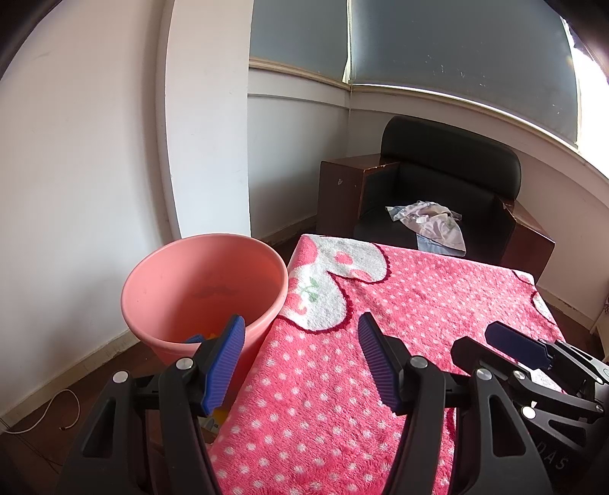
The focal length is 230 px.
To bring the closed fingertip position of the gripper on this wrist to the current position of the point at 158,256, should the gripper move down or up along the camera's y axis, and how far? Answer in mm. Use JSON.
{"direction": "up", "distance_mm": 38}

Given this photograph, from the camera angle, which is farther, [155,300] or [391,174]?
[391,174]

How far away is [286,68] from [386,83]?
72.3 cm

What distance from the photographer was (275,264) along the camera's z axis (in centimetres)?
32.5

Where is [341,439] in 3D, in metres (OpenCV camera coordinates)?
(0.032, 0.154, 0.155)

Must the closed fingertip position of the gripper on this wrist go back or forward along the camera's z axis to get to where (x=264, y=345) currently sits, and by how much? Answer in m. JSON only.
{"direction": "forward", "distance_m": 0.101}

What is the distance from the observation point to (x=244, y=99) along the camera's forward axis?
59.6 centimetres

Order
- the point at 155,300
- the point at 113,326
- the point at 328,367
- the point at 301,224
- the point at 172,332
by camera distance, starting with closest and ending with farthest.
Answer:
the point at 328,367, the point at 155,300, the point at 172,332, the point at 113,326, the point at 301,224

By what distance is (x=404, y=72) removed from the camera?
1003 millimetres

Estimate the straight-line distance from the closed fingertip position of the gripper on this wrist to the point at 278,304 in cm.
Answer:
12.1

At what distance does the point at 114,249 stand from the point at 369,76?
1658 mm

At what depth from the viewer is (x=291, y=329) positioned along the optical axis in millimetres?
250

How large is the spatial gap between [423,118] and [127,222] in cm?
150.8

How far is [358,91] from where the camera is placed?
1235 millimetres

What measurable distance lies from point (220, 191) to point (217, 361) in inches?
27.75

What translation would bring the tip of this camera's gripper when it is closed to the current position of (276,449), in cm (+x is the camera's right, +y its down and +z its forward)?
(-2.2, 11.9, 1.3)

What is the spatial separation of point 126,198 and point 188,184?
214 millimetres

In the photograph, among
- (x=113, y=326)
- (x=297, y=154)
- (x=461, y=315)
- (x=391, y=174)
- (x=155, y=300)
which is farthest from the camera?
(x=297, y=154)

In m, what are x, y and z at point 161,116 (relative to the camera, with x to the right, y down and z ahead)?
(-0.385, -0.384, 0.462)

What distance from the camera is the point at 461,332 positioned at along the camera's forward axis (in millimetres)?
255

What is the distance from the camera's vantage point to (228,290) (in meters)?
0.41

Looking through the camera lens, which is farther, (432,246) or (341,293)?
(432,246)

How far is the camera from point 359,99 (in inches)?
49.76

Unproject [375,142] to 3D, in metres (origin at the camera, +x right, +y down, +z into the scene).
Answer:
(0.478, -0.775, 1.387)

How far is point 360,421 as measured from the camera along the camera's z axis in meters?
0.17

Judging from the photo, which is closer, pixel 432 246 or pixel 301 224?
pixel 432 246

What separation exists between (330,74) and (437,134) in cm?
72.9
